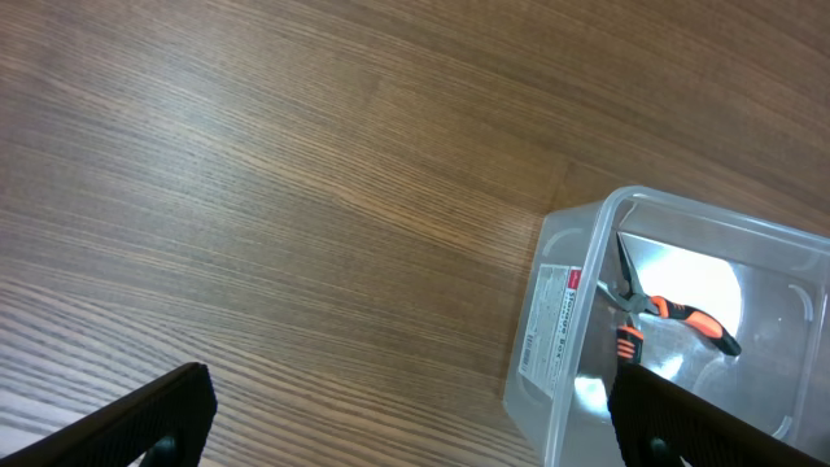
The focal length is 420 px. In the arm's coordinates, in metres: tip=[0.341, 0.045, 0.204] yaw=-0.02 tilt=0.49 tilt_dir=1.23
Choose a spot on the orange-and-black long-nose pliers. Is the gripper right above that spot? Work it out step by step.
Orange-and-black long-nose pliers: at (636, 302)
Spot straight below the gripper: (364, 283)
Error right in the picture ~ 0.214 m
Error up in the picture ~ -0.016 m
Picture right, in the arm's axes = (cos(yaw), sin(yaw)) = (cos(-0.02), sin(-0.02)) = (1.000, -0.020)
Picture up, in the arm's axes = (-sin(yaw), cos(yaw)) = (0.020, 1.000)
Move = error right * picture right + error up * picture up = 0.214 * (1.000, -0.020) + (-0.016) * (0.020, 1.000) = (0.214, -0.020) m
Goal = tip + move = (0.341, 0.045) + (0.214, -0.020) = (0.555, 0.025) m
Distance to move = sqrt(0.214**2 + (-0.020)**2) = 0.215 m
Lined up (within 0.02 m)? 0.215 >= 0.02, so no
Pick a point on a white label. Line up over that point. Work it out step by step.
White label: at (558, 279)
Spot straight below the gripper: (364, 283)
Error right in the picture ~ 0.124 m
Error up in the picture ~ 0.007 m
Picture right, in the arm's axes = (cos(yaw), sin(yaw)) = (cos(-0.02), sin(-0.02)) = (1.000, -0.020)
Picture up, in the arm's axes = (-sin(yaw), cos(yaw)) = (0.020, 1.000)
Move = error right * picture right + error up * picture up = 0.124 * (1.000, -0.020) + 0.007 * (0.020, 1.000) = (0.124, 0.005) m
Goal = tip + move = (0.341, 0.045) + (0.124, 0.005) = (0.465, 0.050) m
Distance to move = sqrt(0.124**2 + 0.005**2) = 0.124 m
Lined up to begin with (within 0.02 m)? 0.124 >= 0.02, so no
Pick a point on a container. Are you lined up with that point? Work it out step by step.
Container: at (728, 263)
Spot straight below the gripper: (364, 283)
Error right in the picture ~ 0.316 m
Error up in the picture ~ 0.014 m
Picture right, in the arm's axes = (cos(yaw), sin(yaw)) = (cos(-0.02), sin(-0.02)) = (1.000, -0.020)
Picture up, in the arm's axes = (-sin(yaw), cos(yaw)) = (0.020, 1.000)
Move = error right * picture right + error up * picture up = 0.316 * (1.000, -0.020) + 0.014 * (0.020, 1.000) = (0.316, 0.008) m
Goal = tip + move = (0.341, 0.045) + (0.316, 0.008) = (0.657, 0.053) m
Distance to move = sqrt(0.316**2 + 0.008**2) = 0.316 m
Lined up (within 0.02 m)? 0.316 >= 0.02, so no
